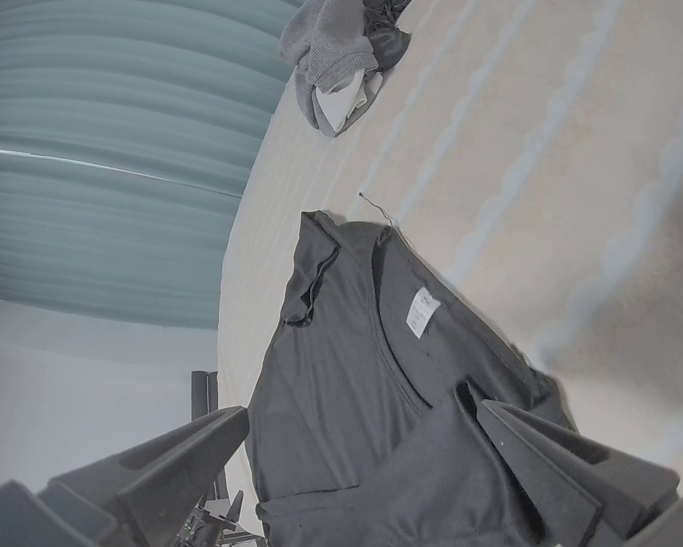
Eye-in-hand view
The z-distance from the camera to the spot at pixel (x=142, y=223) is 59.6 in.
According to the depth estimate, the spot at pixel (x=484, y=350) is 4.9 in from the camera.
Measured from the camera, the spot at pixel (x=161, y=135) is 47.0 in away.
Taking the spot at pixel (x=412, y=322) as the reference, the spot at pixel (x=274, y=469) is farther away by 7.1 in.
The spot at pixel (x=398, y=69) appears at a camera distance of 10.0 in.
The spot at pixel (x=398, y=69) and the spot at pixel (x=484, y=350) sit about 12.6 in from each other.
